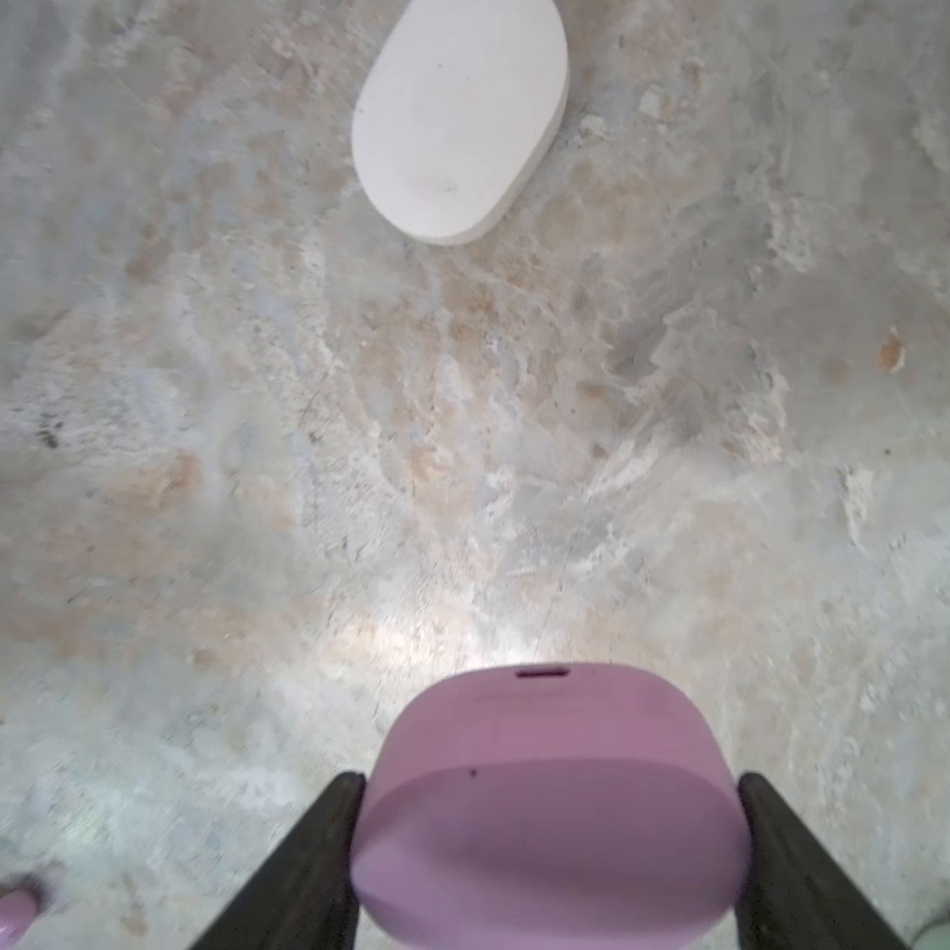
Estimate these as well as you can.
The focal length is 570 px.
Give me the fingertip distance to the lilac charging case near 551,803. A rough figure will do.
approx. 2cm
